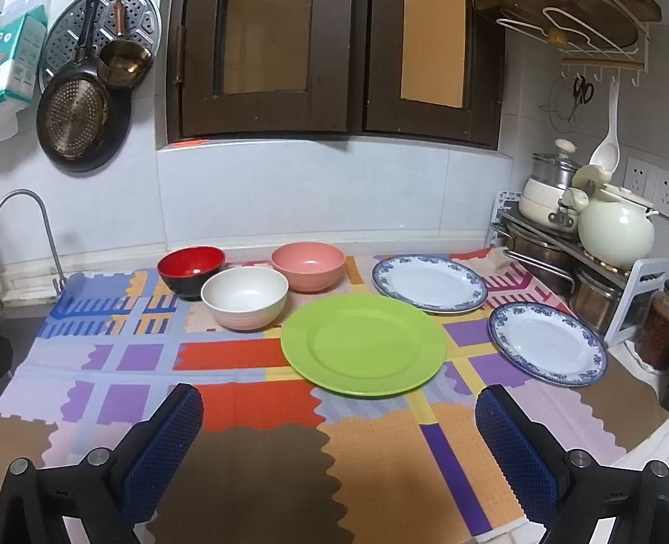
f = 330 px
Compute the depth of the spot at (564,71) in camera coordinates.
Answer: 507 mm
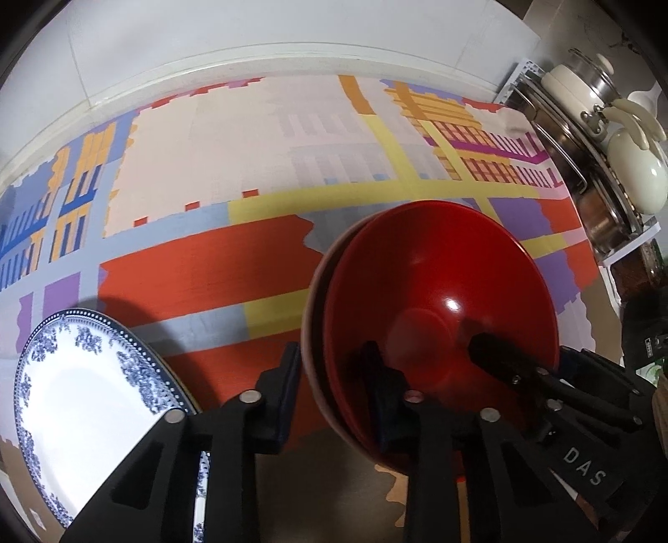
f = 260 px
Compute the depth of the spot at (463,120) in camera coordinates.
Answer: 309 mm
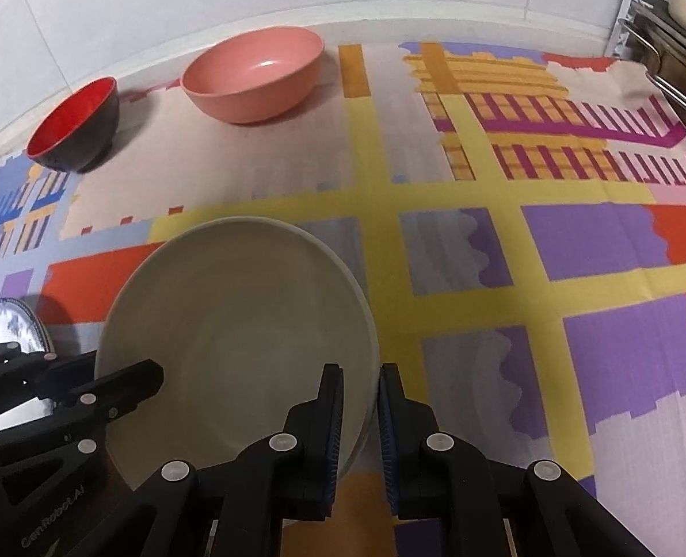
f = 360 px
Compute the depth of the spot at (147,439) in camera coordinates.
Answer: 131 mm
